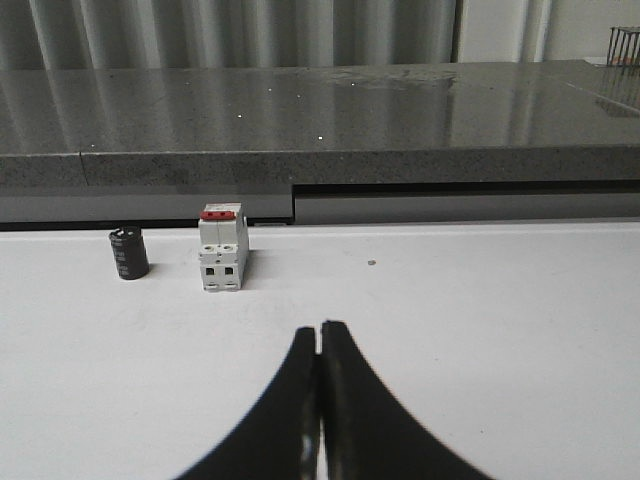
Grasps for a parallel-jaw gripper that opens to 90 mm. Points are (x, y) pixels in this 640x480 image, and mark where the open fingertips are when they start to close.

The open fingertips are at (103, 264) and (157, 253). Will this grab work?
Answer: Yes

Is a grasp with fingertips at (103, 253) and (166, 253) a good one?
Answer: Yes

